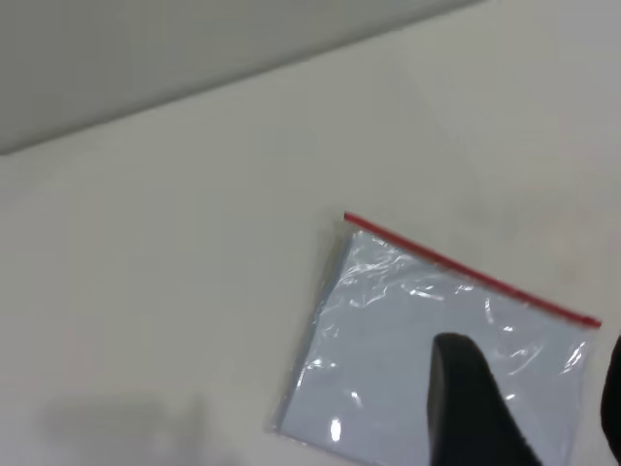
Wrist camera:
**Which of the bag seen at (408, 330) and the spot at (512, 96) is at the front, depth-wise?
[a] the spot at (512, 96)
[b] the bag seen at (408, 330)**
b

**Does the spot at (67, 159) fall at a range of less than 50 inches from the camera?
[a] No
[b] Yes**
b

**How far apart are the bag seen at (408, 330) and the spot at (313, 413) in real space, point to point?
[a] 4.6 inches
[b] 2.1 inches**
a

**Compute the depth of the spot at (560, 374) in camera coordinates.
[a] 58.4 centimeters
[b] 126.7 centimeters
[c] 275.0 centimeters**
a

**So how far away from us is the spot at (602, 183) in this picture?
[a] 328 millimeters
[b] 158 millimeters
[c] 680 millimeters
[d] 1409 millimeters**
c

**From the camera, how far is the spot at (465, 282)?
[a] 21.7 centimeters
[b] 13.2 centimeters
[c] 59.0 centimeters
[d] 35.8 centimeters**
c

